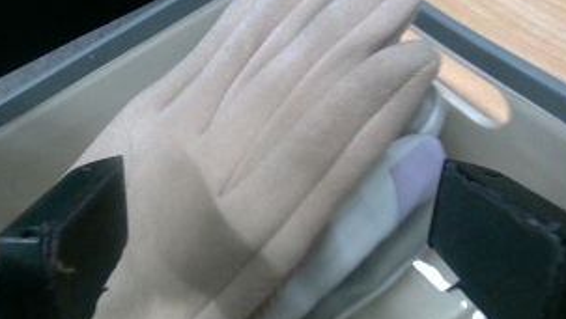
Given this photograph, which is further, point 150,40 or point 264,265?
point 150,40

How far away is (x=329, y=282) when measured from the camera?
143mm

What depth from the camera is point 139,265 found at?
141mm

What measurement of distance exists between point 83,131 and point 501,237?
19.9cm

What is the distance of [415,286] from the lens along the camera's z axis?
0.653 ft

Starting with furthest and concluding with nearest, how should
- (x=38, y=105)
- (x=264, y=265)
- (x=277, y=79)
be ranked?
(x=38, y=105), (x=277, y=79), (x=264, y=265)

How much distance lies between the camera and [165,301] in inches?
5.54

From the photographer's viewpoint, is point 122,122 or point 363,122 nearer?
point 363,122

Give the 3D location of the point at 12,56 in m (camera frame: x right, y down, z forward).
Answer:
(-0.675, -0.257, 0.943)

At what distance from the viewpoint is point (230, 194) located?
0.148 meters

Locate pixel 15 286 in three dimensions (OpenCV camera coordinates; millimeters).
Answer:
(-43, 20, 60)

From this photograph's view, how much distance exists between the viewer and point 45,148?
0.666 ft

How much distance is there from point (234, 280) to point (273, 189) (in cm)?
3.5

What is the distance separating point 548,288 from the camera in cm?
6.9

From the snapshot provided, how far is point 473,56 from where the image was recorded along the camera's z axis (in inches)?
6.48

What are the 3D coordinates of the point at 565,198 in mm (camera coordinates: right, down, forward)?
(104, 15, 162)

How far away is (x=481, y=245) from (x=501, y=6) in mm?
254

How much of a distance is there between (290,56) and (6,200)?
17.2 centimetres

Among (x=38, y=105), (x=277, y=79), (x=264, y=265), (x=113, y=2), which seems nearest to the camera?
(x=264, y=265)

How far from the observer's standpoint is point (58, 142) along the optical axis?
205mm

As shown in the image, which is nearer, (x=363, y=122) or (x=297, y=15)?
(x=363, y=122)

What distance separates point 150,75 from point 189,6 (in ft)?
0.136

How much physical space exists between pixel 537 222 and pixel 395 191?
0.080m
